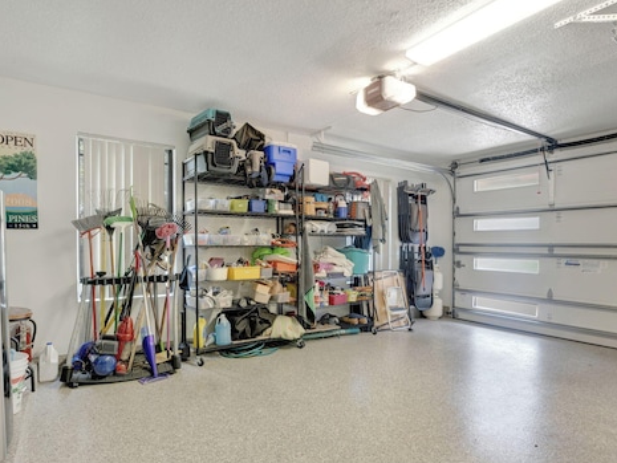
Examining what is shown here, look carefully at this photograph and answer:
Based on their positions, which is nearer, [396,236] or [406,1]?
[406,1]

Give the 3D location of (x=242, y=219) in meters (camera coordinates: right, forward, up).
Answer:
(-0.86, 4.49, 0.15)

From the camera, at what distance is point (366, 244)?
5.35 m

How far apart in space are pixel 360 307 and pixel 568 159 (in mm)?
3522

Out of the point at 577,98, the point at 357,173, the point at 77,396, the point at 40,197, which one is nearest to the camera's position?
the point at 77,396

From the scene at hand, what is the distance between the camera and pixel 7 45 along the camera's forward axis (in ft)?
8.15

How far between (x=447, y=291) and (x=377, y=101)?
14.9 feet

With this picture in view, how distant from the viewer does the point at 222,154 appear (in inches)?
141

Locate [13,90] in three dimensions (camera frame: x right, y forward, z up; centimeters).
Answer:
(-265, 302, 127)

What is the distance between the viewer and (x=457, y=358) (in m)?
3.96

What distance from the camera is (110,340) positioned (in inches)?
120

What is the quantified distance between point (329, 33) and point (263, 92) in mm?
1150

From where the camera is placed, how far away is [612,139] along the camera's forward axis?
4853 millimetres

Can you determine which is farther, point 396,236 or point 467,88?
point 396,236

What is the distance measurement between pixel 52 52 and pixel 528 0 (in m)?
3.25

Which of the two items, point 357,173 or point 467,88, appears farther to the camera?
point 357,173

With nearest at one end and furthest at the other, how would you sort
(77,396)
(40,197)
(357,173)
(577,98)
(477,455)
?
(477,455) → (77,396) → (40,197) → (577,98) → (357,173)

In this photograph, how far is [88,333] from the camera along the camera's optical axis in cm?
332

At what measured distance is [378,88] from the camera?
309 cm

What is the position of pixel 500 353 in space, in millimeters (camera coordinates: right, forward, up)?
(2150, 4249, -1378)

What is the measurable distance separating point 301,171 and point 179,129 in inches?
59.5

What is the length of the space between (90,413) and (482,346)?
4.16 meters

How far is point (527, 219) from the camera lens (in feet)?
18.5
